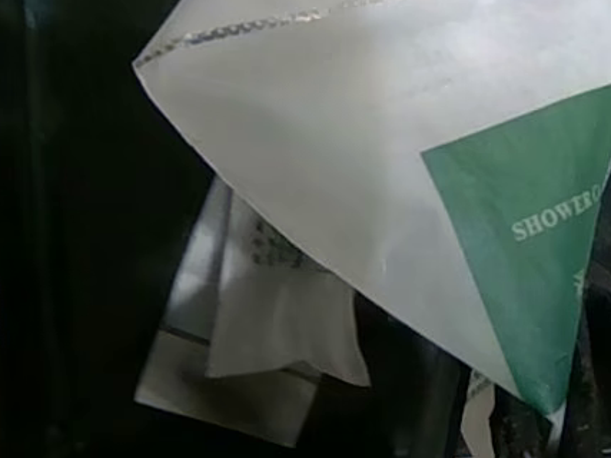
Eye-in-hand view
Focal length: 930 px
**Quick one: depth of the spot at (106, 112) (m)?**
I'd say 0.222 m.

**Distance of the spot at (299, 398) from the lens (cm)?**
It's 22.5 cm away.

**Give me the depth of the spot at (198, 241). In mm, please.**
It's about 220 mm away.

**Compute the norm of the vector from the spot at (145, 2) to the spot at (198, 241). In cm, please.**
Straight line: 5.4 cm.

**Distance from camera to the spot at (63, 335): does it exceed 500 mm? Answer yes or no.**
no

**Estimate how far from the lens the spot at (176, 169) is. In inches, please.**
Depth: 8.8 in.

